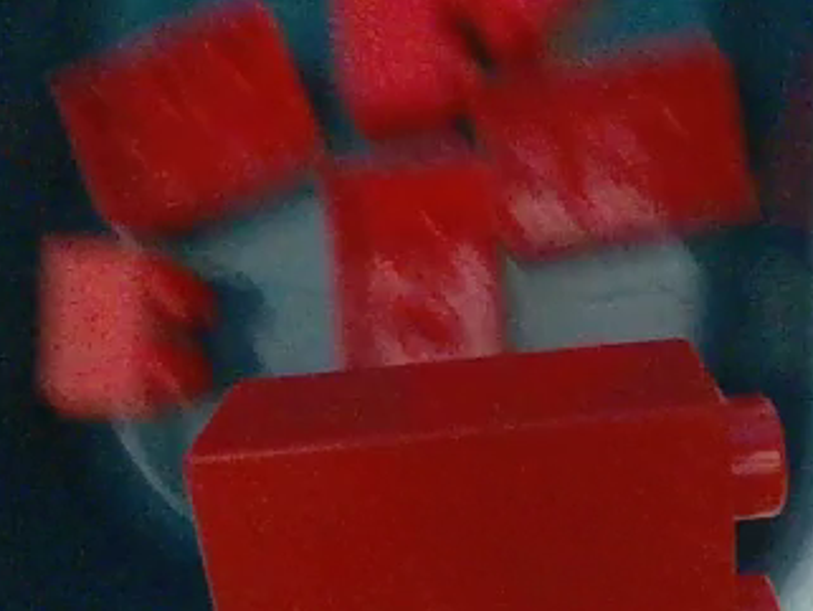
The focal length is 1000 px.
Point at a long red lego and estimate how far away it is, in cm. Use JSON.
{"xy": [472, 556], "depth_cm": 6.9}
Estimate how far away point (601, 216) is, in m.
0.190
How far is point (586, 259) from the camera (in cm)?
21.1
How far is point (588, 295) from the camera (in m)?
0.210
